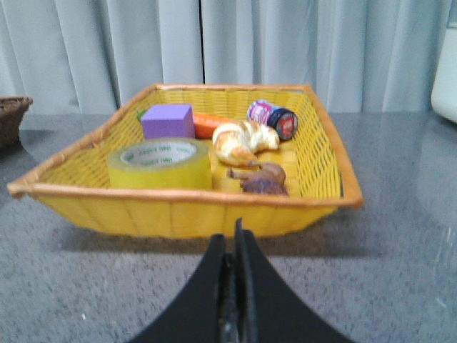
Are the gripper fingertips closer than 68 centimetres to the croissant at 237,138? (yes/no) Yes
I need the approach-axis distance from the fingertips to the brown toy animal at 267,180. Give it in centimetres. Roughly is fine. Roughly 23 centimetres
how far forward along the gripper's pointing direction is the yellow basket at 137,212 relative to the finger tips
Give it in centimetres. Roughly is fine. Roughly 17 centimetres
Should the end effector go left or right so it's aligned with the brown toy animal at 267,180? Right
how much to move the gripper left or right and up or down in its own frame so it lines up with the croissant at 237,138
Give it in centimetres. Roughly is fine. 1 centimetre right, 6 centimetres down
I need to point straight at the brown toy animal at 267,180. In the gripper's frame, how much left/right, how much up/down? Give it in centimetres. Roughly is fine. 4 centimetres right, 7 centimetres down
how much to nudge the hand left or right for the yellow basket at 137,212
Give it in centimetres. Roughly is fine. 8 centimetres left
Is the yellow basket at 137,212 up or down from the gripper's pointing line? Down
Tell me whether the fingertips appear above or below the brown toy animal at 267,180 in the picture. Below
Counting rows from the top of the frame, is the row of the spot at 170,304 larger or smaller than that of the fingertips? Larger
